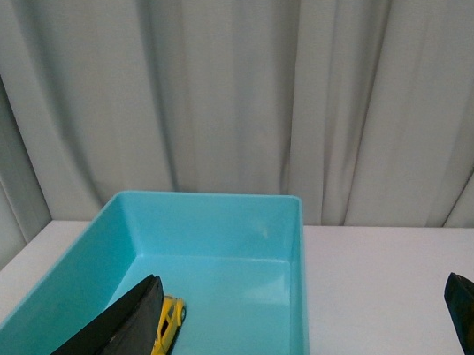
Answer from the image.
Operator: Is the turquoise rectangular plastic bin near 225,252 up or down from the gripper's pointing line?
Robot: down
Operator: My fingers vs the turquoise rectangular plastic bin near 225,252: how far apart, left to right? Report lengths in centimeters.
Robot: 6.6 centimeters left
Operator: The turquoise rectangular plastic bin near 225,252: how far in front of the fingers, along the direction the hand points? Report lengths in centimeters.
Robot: roughly 31.1 centimeters
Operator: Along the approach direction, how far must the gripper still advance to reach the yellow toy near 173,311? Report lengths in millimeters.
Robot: roughly 188 millimeters
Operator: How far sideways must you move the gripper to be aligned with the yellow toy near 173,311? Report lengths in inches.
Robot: 4.2 inches left
